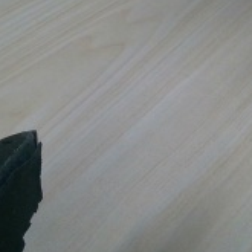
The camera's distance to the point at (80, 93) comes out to 7.8 inches.
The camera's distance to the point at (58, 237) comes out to 5.9 inches.
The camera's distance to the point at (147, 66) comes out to 8.3 inches.
